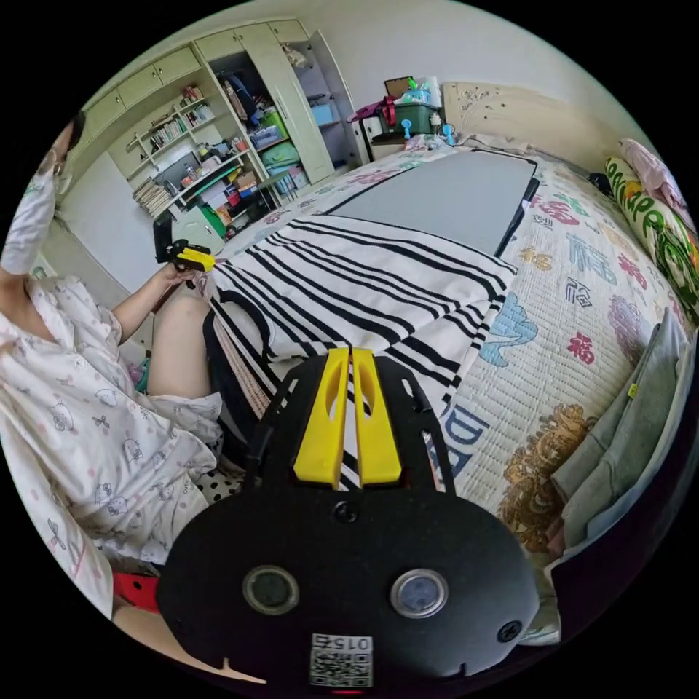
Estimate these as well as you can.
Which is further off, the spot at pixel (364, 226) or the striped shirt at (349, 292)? spot at pixel (364, 226)
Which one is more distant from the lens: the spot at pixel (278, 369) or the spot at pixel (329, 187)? spot at pixel (329, 187)
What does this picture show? A fisheye view of a bedroom where a person in patterned white clothes sits beside a bed with a black-and-white striped garment laid out on it, with black and yellow grippers in view.
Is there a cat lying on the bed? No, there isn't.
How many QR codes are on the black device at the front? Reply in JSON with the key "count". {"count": 1}
